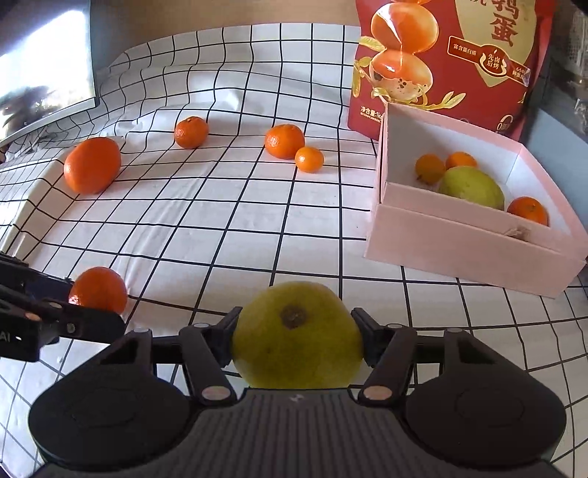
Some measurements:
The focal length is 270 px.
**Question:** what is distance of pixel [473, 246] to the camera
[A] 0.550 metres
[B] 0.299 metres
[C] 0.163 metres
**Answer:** [C]

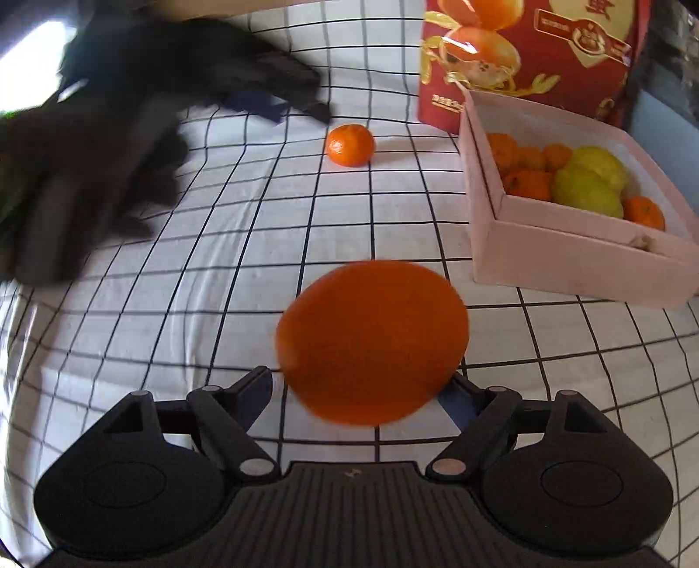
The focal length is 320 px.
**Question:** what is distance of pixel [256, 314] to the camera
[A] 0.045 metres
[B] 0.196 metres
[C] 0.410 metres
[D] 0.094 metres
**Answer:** [B]

